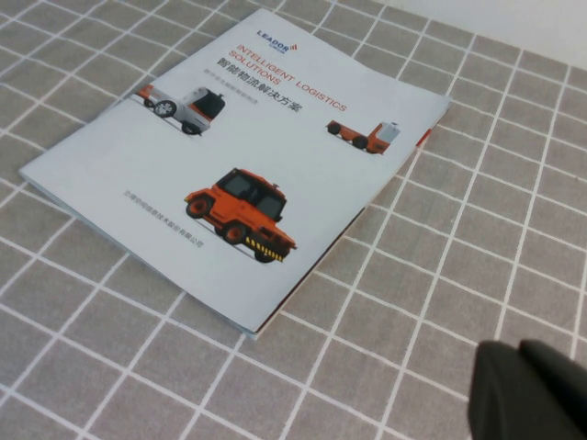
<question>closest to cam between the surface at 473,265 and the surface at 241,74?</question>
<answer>surface at 473,265</answer>
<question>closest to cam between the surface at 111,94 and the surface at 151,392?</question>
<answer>surface at 151,392</answer>
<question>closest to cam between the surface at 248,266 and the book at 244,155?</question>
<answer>surface at 248,266</answer>
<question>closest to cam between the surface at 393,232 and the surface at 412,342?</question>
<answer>surface at 412,342</answer>
